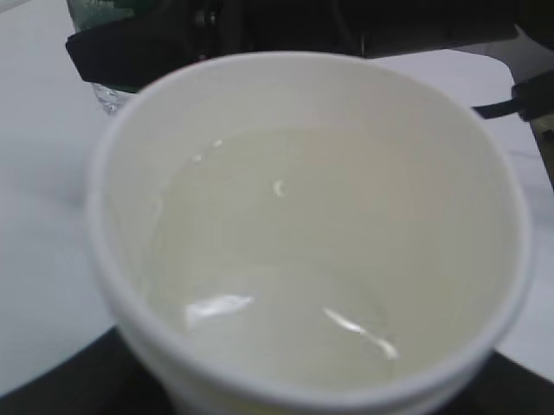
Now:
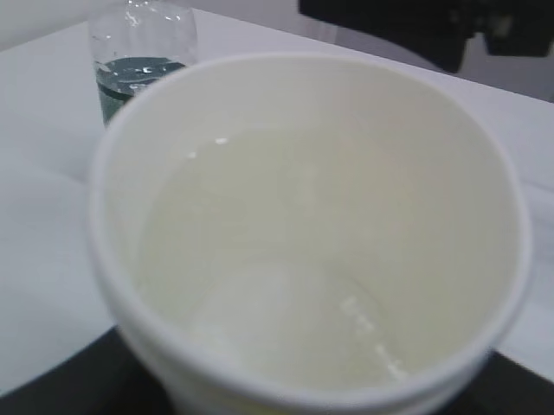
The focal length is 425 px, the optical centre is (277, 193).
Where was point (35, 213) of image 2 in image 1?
out of view
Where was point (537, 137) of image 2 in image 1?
[467, 89]
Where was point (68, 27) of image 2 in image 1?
out of view
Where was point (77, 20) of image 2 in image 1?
out of view
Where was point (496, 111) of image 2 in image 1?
[426, 70]
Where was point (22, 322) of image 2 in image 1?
out of view
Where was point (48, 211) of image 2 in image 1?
out of view
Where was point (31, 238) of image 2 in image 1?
out of view
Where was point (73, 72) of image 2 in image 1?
out of view
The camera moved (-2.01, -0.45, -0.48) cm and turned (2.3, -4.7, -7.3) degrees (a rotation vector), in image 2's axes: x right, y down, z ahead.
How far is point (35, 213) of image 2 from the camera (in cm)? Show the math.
Match in image 1: out of view, so can't triangulate
Estimated depth ≈ 27.8 cm
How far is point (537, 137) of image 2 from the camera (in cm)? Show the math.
Match in image 1: (467, 89)
Lens distortion: small
With the camera's turn undone = (467, 89) rotated by (-2.3, 4.7, 7.3) degrees = (520, 131)
Shift in x = 520 − 537 = -17 px
Pixels from centre = 520 − 277 = 243 px
Depth = (focal length × move right − pixels from centre × move ahead) ÷ shift = (425 × (-2.01) − 243 × (-0.48)) ÷ (-17) = (-854.25 − (-116.64)) ÷ (-17) = -737.61 ÷ (-17) = 43.4 cm
